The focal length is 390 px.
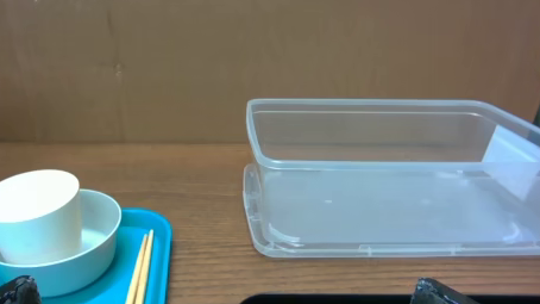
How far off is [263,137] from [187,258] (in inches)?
7.57

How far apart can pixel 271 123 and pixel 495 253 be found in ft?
0.907

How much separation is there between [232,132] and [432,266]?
356mm

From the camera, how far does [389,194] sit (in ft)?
1.238

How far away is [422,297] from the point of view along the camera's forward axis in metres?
0.094

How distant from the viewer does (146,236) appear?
0.391 meters

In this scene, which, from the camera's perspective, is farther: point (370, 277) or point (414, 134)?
point (414, 134)

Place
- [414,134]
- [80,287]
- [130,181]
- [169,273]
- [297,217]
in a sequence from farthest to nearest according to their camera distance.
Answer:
[414,134], [130,181], [297,217], [169,273], [80,287]

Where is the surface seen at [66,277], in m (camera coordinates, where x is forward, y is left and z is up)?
(0.304, 0.171, -0.105)

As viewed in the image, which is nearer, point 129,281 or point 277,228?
point 129,281

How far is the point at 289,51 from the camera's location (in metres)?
0.587

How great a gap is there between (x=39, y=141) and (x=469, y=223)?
618 mm

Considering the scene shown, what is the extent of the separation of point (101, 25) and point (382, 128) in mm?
419

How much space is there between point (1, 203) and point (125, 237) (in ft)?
0.428

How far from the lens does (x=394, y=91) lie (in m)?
0.636

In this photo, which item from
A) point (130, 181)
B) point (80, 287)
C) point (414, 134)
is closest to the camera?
point (80, 287)

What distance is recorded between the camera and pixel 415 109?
0.527 meters

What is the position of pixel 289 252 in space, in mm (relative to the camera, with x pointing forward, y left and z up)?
(387, -18, -99)

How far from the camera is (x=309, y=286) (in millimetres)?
356

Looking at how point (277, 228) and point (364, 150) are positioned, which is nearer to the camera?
point (277, 228)

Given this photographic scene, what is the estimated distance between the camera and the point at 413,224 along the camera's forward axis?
402 mm

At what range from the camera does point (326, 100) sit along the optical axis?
1.662 ft

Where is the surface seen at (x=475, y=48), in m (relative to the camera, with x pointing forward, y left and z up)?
(0.620, -0.306, 0.156)
